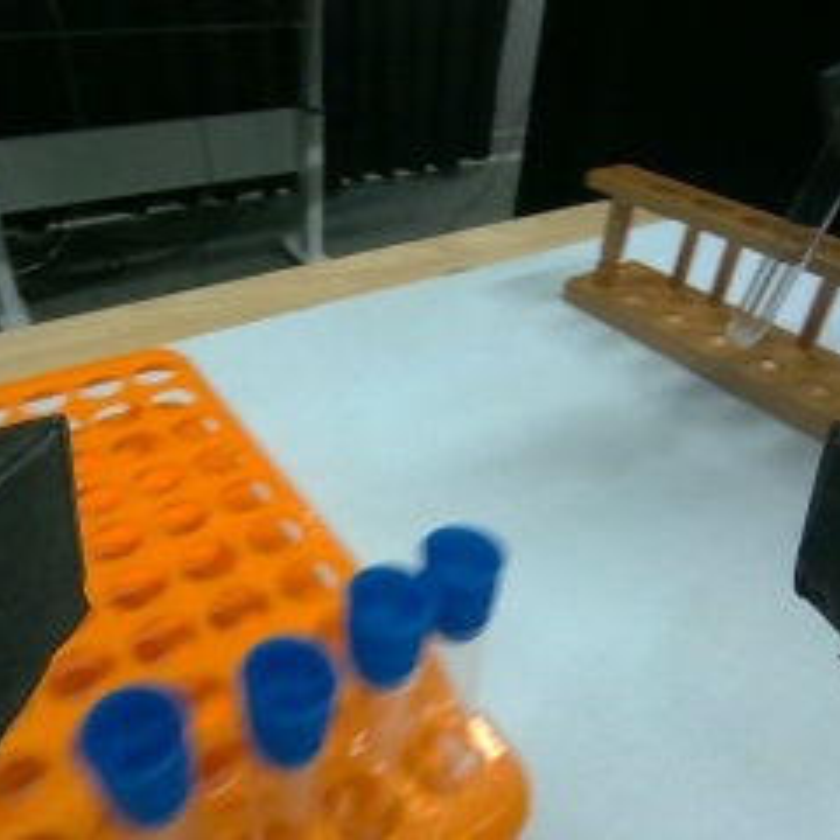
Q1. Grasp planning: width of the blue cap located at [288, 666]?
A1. 1.4 cm

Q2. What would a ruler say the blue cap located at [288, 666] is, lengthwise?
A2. 2.1 cm

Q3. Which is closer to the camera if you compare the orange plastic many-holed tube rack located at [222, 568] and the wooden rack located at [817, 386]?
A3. the orange plastic many-holed tube rack

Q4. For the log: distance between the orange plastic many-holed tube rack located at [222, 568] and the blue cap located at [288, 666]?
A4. 11.6 cm

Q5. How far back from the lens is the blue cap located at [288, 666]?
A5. 12.4 cm

